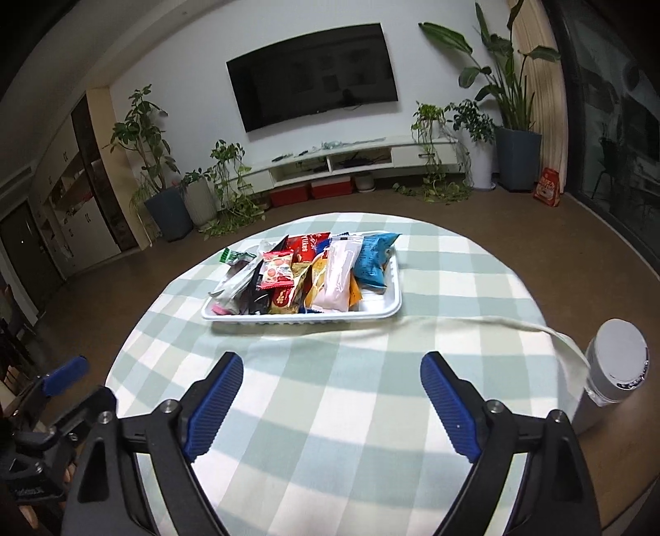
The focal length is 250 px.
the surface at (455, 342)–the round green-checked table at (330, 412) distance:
14.3 cm
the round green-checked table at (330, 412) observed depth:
21.0 cm
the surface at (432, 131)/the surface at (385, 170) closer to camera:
the surface at (432, 131)
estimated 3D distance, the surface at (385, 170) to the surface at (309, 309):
187.6 cm
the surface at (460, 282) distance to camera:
30.0 cm
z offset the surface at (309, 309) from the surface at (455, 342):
6.5 cm
